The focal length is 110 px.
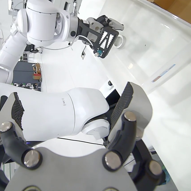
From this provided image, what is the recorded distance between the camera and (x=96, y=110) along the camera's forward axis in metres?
0.51

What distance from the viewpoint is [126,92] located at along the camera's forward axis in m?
0.11

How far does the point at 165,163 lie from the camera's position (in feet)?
1.11

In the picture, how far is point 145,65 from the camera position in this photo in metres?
0.36

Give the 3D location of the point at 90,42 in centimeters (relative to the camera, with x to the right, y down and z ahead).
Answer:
(-1.6, -13.8, 27.2)

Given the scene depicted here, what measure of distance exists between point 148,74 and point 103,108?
0.26 metres

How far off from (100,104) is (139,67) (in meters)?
0.24

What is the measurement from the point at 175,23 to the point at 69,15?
0.904 ft

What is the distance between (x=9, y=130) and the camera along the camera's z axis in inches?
2.58

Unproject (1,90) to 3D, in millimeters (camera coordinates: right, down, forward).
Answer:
(-335, -15, 322)

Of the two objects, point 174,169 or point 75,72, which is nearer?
point 174,169

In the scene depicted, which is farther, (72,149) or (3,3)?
(3,3)

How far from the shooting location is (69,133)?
1.571ft

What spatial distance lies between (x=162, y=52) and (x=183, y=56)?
0.05 metres

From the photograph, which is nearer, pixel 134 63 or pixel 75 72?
pixel 134 63

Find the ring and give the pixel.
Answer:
(119,40)

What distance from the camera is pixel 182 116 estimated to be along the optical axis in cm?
30.2

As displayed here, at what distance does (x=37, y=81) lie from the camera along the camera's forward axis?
3.87m
